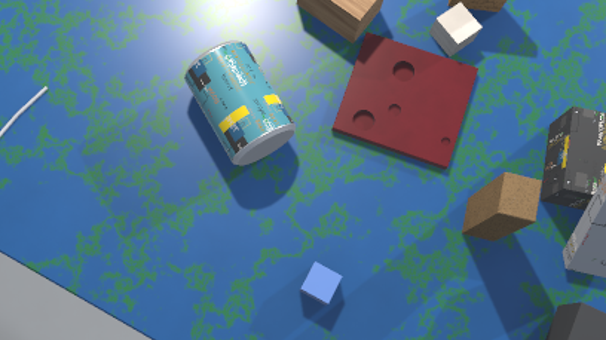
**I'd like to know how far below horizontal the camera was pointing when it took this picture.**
77 deg

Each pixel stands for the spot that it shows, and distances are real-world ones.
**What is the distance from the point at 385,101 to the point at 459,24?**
11 cm

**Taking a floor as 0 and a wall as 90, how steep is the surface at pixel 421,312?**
0 deg

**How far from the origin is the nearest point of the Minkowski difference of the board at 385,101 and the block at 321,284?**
14 cm

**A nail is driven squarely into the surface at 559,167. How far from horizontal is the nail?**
1 deg

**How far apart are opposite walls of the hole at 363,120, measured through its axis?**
2 cm

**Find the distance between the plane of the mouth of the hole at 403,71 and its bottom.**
1 cm

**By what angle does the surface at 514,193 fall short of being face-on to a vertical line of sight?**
0 deg

